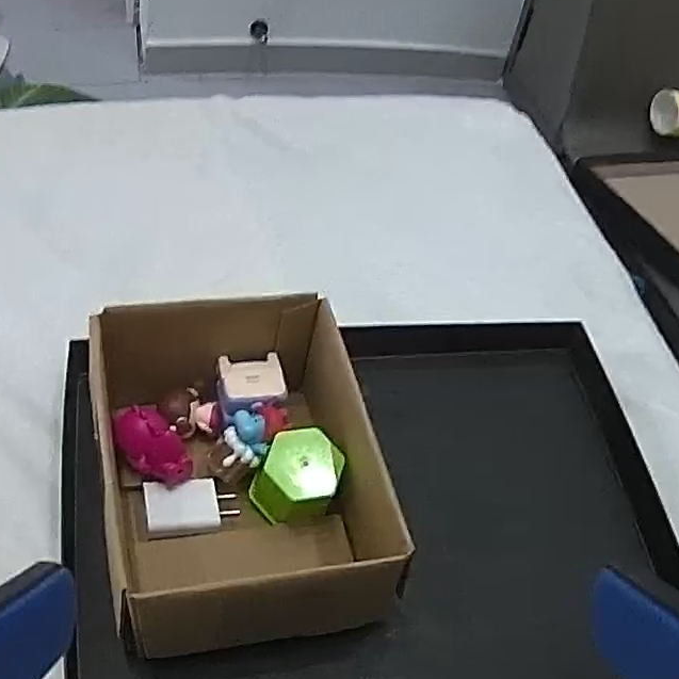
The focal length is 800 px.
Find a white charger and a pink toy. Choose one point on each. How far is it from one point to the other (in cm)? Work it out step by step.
White charger: at (179, 507), depth ≈ 47.7 cm
Pink toy: at (148, 437), depth ≈ 48.0 cm
Offset in the image plane ≈ 4.7 cm
Depth offset = 48.0 - 47.7 = 0.3 cm
Straight-line distance = √(offset in the image plane² + depth offset²) = √(4.7² + 0.3²) = 4.7 cm
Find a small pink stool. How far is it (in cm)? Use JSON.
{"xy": [249, 378], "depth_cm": 51.5}
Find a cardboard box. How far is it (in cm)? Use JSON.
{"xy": [176, 605], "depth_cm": 37.0}
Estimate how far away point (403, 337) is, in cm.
59.9
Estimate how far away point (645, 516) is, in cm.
54.0
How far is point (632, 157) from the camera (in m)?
0.887
